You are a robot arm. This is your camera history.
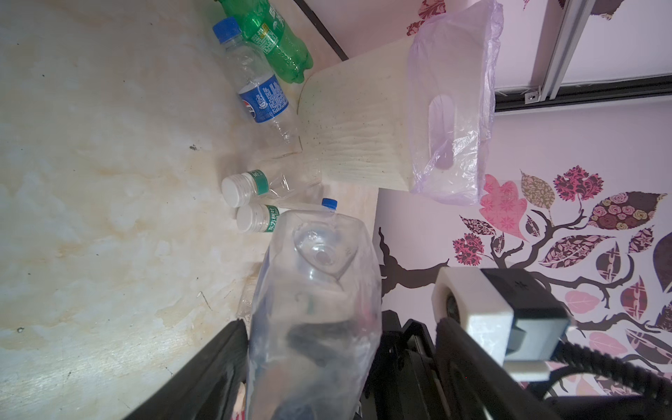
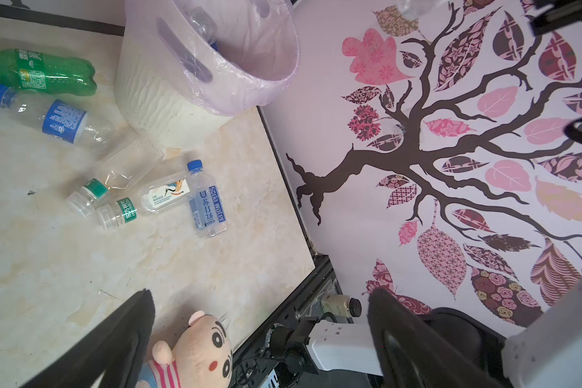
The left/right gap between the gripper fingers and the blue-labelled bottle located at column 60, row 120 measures 306 mm left.
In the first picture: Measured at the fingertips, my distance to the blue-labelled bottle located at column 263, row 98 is 301 mm.
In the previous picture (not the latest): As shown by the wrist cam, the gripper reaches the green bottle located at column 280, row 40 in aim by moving up.
